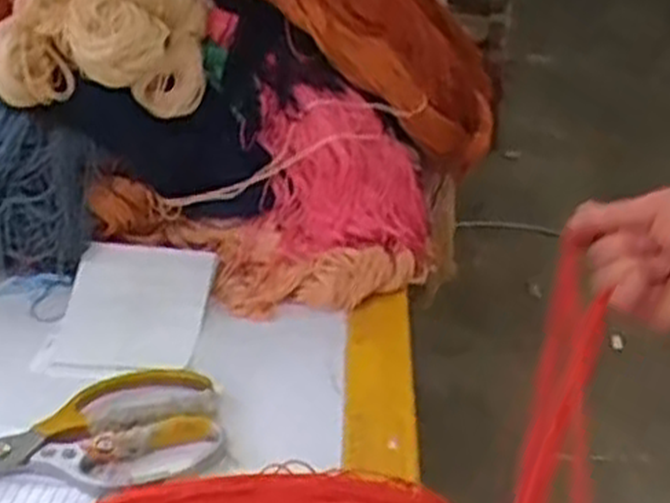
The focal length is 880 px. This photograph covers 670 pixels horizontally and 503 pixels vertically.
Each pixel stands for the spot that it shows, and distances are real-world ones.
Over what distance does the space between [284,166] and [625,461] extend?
3.600 feet

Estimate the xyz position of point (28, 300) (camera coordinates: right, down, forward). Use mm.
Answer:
(-237, 38, 673)

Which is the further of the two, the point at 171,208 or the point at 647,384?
the point at 647,384

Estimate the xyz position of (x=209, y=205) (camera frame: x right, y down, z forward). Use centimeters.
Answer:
(-10.2, -3.8, 70.9)

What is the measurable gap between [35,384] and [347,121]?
0.30 metres

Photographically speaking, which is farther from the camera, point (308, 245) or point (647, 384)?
point (647, 384)

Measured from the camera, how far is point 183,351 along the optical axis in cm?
61.4

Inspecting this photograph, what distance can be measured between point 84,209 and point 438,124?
11.59 inches

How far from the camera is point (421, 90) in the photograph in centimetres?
71.0

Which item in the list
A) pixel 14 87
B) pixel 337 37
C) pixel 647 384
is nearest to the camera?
pixel 14 87

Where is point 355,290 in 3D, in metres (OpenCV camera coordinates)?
(0.015, 0.029, 0.661)

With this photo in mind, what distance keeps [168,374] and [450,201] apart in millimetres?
346

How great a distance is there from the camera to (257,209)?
69.6 cm

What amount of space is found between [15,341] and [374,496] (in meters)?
0.30

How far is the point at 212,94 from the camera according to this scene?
69.3 centimetres

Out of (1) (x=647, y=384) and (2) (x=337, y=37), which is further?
(1) (x=647, y=384)

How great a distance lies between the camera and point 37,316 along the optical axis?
2.130ft

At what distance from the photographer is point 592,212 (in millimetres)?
534

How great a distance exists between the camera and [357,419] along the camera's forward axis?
56.2 cm

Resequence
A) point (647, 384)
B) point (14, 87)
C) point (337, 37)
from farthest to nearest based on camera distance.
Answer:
point (647, 384) > point (337, 37) > point (14, 87)

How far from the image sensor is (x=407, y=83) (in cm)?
70.4

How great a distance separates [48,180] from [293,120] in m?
0.19

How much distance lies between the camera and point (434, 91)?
28.07 inches
